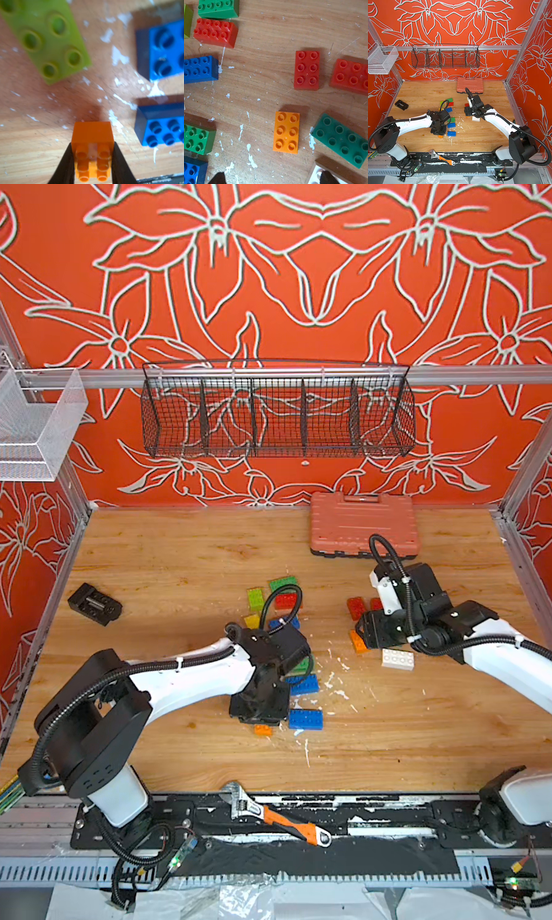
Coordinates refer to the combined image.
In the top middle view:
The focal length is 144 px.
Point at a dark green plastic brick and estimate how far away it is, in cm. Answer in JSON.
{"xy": [341, 140], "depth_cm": 17.1}
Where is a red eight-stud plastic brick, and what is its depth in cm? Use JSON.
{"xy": [360, 77], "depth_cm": 17.9}
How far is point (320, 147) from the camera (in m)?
0.194
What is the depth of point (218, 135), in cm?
22.3
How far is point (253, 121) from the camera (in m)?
0.216
